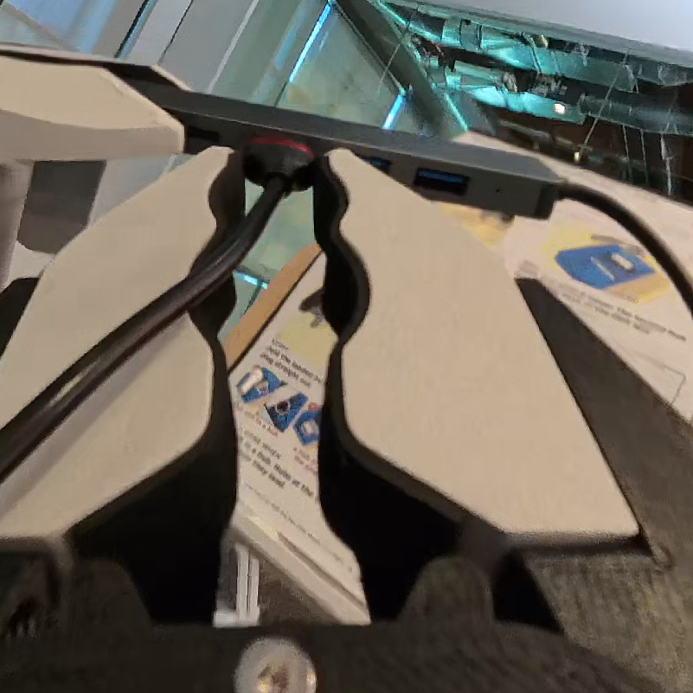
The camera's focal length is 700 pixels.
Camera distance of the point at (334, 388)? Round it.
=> It's about 8cm away.
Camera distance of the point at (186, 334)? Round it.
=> It's about 9cm away.
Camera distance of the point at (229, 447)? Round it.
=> It's about 8cm away.
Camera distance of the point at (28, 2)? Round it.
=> It's about 281cm away.
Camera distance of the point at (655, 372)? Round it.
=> It's about 48cm away.
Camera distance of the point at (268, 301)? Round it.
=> It's about 57cm away.
